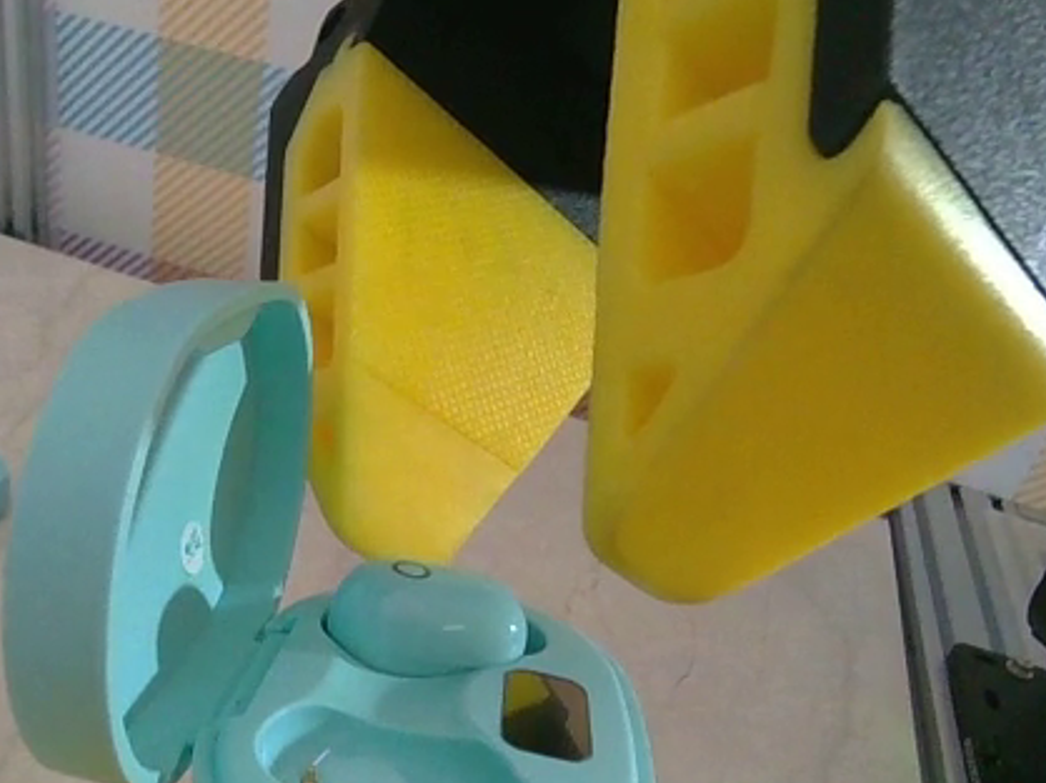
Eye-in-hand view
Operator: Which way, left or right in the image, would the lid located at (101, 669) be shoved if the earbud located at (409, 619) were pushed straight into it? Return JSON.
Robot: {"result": "left"}
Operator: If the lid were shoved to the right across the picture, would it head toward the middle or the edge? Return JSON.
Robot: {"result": "the middle"}
